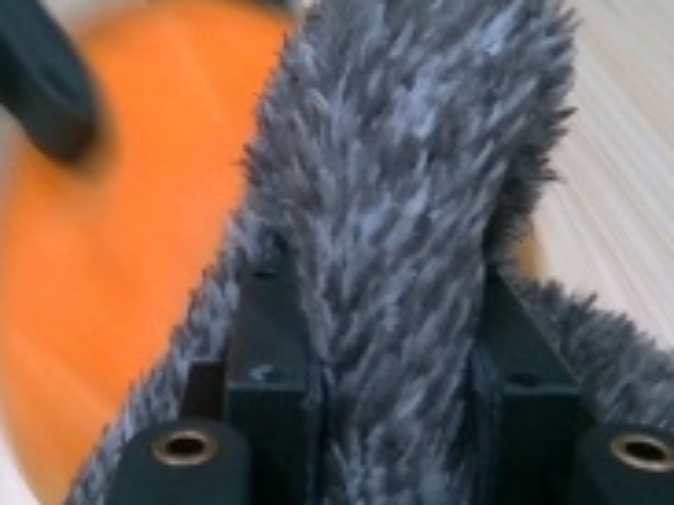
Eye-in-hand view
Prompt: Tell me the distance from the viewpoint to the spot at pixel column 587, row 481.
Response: 0.07 m.

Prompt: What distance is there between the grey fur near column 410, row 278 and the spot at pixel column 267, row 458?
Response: 0.02 m.

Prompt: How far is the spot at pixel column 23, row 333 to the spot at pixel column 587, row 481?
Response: 0.09 m.

